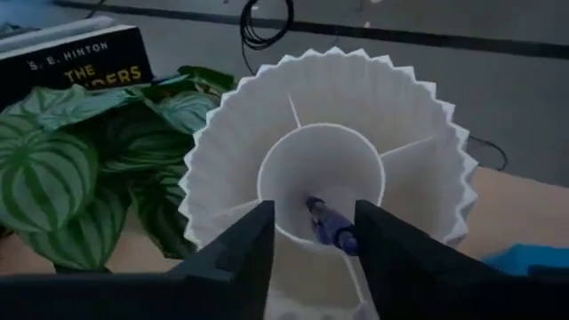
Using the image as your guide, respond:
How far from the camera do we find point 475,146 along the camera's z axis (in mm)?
1008

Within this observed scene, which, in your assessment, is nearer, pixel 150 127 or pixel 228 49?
pixel 150 127

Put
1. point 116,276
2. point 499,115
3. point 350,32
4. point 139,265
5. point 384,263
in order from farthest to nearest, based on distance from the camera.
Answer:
1. point 350,32
2. point 499,115
3. point 139,265
4. point 384,263
5. point 116,276

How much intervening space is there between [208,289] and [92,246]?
15.2cm

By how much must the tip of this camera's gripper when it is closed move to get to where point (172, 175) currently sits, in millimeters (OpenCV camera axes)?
(-76, -10, 56)

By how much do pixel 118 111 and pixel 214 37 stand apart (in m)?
1.617

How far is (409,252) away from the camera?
6.4cm

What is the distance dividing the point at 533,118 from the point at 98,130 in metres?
1.295

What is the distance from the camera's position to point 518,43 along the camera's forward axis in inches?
44.67

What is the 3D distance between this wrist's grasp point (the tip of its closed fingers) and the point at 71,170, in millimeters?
126

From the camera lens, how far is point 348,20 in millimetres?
1425

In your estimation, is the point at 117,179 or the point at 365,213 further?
the point at 117,179

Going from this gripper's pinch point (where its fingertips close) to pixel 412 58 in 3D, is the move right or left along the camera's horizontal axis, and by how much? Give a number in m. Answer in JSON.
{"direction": "right", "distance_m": 0.538}

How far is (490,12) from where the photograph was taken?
4.024 feet

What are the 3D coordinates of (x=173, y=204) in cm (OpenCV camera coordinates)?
(-6.6, 2.5, 16.8)

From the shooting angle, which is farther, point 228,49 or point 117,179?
point 228,49

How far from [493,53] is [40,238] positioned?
146.2 centimetres

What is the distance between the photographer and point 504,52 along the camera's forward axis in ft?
3.718

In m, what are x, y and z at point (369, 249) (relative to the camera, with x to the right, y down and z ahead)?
(0.025, 0.027, 0.086)

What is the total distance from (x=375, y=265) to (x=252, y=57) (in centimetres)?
151.3

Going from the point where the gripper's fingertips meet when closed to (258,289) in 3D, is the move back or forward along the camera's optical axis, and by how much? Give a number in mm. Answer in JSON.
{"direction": "back", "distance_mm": 34}

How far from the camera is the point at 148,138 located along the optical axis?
0.173 meters

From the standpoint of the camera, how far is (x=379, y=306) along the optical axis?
81mm

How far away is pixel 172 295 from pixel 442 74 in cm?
135.9

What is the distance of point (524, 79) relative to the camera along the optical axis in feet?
3.504

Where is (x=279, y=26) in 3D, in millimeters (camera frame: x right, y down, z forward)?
(-34, -693, 1474)

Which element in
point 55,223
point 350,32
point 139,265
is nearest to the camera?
point 55,223
